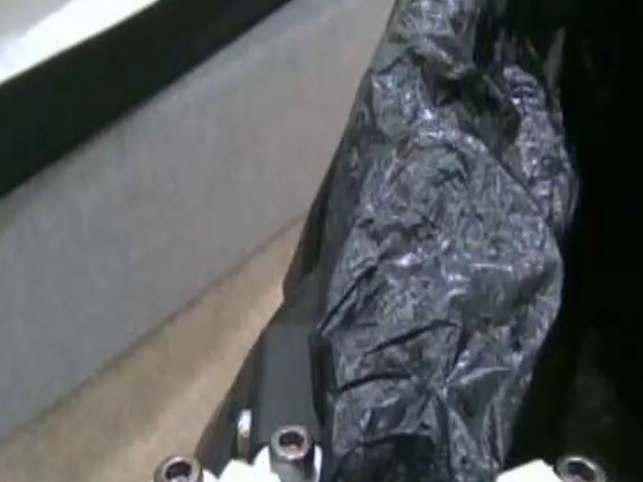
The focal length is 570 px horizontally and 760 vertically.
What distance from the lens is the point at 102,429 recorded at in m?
0.45

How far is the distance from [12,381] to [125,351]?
0.10 meters

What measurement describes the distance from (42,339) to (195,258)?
14.2cm

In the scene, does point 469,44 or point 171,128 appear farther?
point 171,128

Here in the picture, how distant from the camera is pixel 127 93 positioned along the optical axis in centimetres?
37.6

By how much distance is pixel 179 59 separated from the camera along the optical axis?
0.41 metres

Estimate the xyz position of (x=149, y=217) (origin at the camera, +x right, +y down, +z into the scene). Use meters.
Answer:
(-0.137, -0.014, 0.445)

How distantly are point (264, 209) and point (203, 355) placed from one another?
0.415ft

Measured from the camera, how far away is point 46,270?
39.3 cm

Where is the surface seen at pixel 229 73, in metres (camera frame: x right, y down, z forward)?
(-0.073, -0.098, 0.452)

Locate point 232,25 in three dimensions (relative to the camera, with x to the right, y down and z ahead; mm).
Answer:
(-69, -123, 441)

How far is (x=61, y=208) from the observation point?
14.94 inches

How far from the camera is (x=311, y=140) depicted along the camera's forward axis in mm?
578

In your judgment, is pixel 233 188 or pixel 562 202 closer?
pixel 562 202

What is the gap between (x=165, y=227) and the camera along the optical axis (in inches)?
18.26

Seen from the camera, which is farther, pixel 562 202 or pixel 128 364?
pixel 128 364

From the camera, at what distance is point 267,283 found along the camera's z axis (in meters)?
0.56

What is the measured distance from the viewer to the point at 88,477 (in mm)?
427

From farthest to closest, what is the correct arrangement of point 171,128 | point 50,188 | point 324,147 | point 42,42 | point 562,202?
point 324,147
point 171,128
point 50,188
point 42,42
point 562,202

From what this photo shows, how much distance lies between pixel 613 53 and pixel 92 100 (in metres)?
0.29

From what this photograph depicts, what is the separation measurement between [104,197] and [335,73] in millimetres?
258

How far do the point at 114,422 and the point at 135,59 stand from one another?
227 millimetres

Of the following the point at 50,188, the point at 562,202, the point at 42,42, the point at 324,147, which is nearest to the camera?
the point at 562,202
